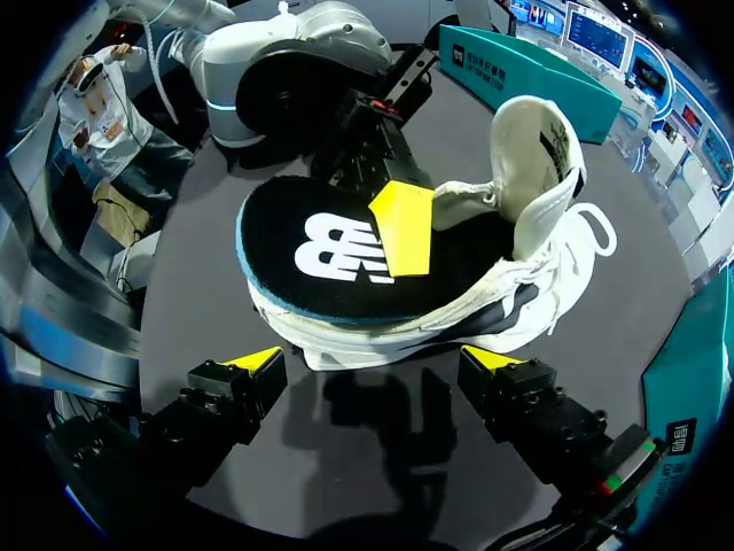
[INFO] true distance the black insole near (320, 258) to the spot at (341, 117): 93 millimetres.
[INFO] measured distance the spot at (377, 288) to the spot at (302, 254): 31 millimetres.
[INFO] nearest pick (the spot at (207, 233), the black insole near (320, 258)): The black insole near (320, 258).
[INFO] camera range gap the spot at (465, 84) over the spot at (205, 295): 181 millimetres.
